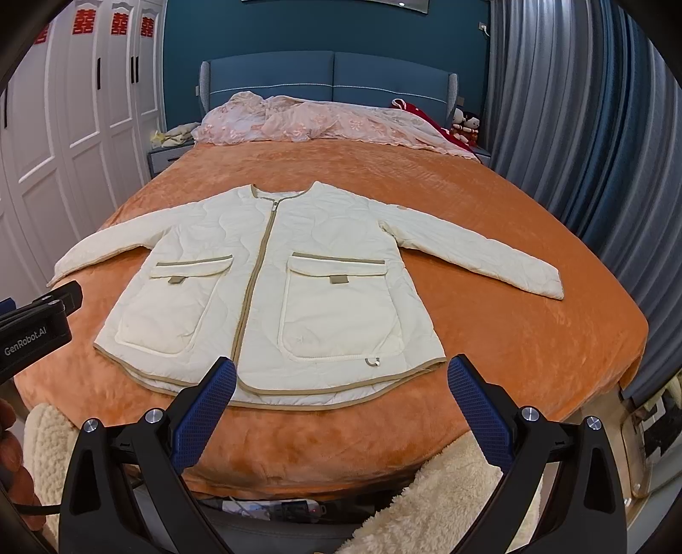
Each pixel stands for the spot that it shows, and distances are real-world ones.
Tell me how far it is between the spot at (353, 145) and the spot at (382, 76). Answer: 84.6 cm
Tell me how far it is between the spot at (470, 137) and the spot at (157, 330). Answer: 247.1 cm
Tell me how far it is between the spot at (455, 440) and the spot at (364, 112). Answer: 162.5 cm
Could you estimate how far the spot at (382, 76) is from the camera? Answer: Close to 144.0 cm.
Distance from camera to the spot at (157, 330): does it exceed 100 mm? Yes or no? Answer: yes
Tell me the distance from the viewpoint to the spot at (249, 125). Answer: Roughly 121.1 cm from the viewpoint.
